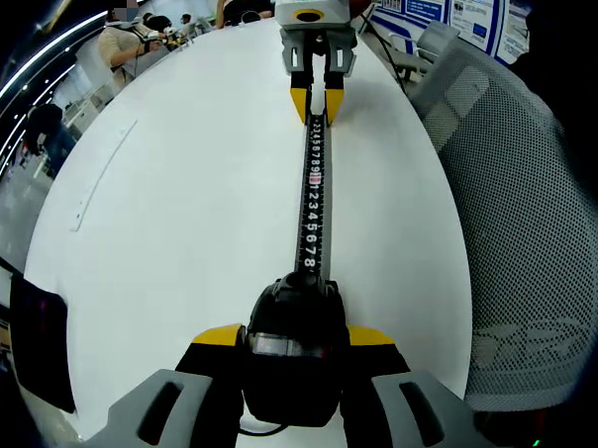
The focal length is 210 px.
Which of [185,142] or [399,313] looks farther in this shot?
[185,142]

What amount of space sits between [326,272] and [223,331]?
0.326 ft

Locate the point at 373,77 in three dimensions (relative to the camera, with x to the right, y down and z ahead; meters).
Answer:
(0.144, -0.287, 0.317)

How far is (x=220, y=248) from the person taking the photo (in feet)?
0.61

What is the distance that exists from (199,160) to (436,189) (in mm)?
289

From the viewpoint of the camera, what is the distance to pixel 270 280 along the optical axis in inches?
6.65

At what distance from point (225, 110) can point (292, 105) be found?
114mm

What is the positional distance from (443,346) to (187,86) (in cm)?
67.0

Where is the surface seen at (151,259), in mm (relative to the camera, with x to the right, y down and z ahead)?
(-161, 38, 186)

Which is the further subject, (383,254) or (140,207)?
(140,207)

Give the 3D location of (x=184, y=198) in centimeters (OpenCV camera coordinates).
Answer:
(-13.3, -3.1, 21.8)

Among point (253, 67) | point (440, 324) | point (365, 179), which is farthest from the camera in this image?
point (253, 67)

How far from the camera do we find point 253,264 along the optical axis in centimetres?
17.7

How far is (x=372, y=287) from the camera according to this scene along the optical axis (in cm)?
15.9

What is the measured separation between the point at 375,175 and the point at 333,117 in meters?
0.09

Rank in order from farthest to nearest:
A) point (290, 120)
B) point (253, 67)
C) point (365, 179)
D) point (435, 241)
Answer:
point (253, 67) > point (290, 120) > point (365, 179) > point (435, 241)

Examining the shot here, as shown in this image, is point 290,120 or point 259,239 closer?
point 259,239

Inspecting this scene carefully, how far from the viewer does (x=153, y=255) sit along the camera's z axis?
18.8 cm

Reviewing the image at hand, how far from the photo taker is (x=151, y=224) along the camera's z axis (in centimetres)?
20.8

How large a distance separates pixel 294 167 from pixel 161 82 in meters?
0.69

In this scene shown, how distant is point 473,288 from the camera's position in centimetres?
15.7

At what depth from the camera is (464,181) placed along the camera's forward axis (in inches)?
7.54

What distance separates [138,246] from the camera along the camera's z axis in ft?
0.64
